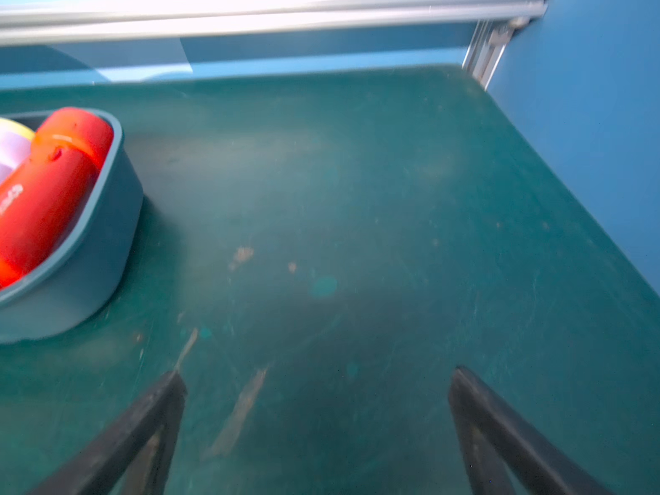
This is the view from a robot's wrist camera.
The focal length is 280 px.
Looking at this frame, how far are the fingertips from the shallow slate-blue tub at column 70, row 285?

6.3 inches

